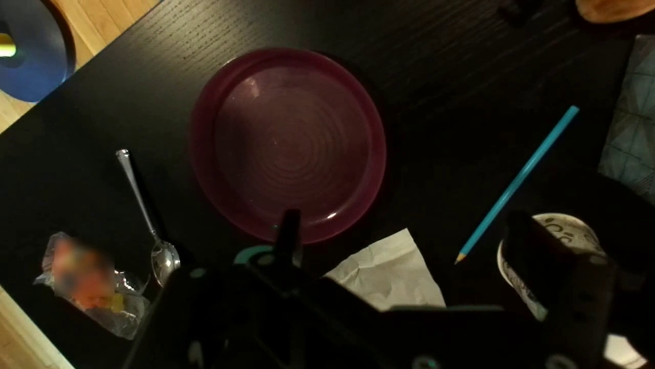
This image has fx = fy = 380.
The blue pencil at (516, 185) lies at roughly 33.7 cm from the camera.
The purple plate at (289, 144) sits 36.0 cm from the camera.
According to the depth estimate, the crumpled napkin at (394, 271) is 38.2 cm from the camera.
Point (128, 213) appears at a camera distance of 42.6 cm.
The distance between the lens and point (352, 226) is 38.2 cm.
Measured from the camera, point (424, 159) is 34.6 cm away.
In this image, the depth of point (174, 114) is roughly 37.6 cm.
